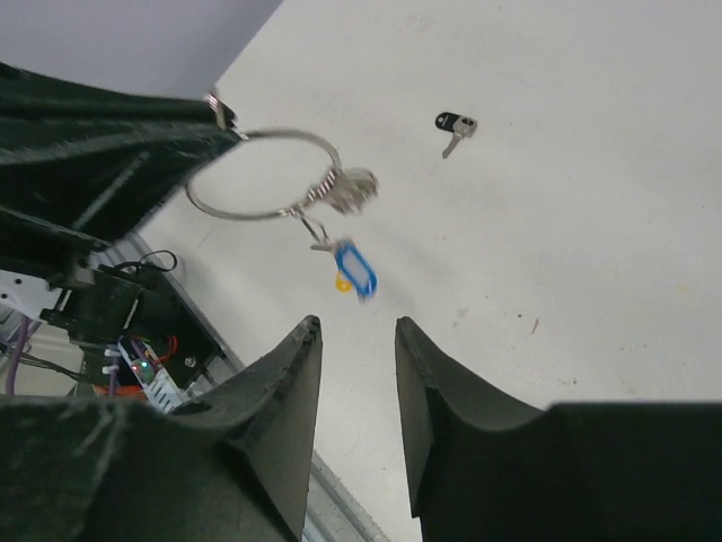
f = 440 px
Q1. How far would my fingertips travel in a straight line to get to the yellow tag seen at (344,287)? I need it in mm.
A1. About 339 mm from the yellow tag seen at (344,287).

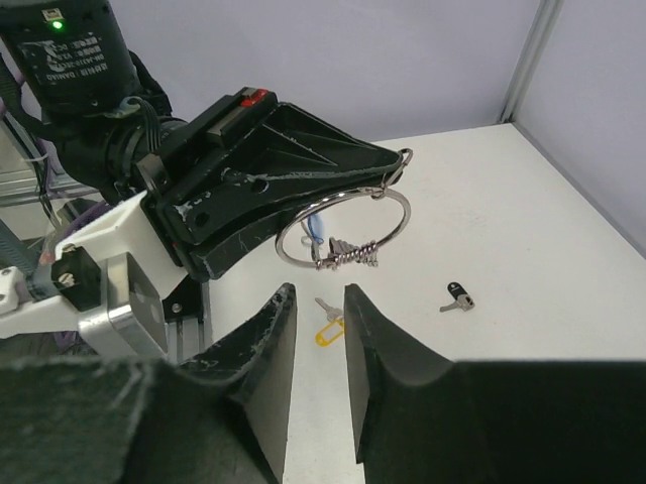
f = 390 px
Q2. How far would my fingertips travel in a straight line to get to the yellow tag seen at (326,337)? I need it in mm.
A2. About 411 mm from the yellow tag seen at (326,337).

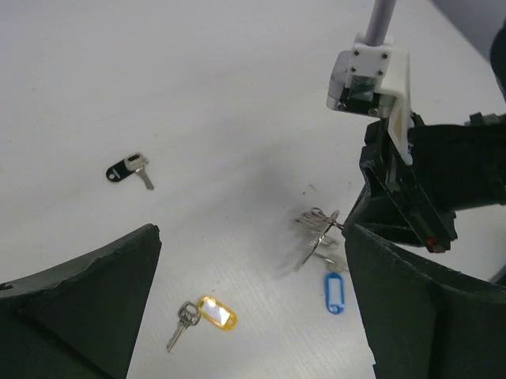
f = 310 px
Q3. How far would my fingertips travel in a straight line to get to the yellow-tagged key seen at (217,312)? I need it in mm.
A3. About 229 mm from the yellow-tagged key seen at (217,312).

